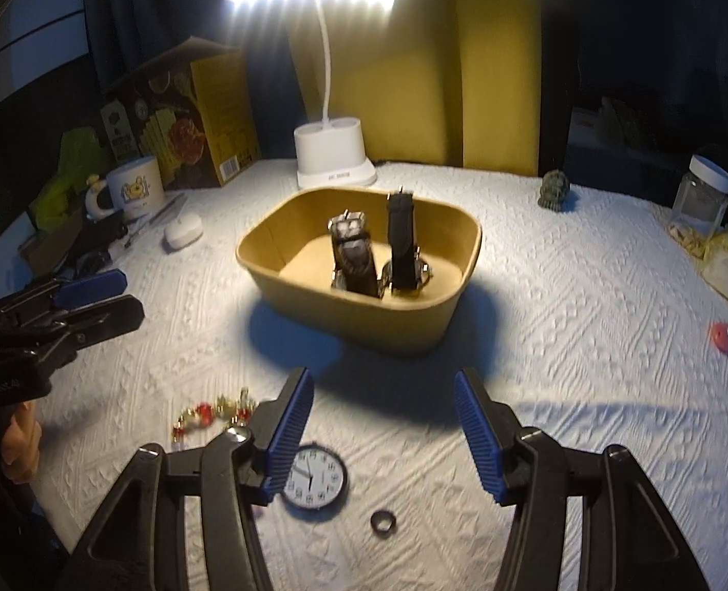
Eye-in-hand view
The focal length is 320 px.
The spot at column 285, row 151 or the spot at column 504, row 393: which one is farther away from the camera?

The spot at column 285, row 151.

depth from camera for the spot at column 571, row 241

About 26.4 cm.

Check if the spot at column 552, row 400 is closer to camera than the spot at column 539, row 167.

Yes.

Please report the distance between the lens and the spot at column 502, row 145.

About 35.6 cm.

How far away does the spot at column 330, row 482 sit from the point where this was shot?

About 14.7 cm.

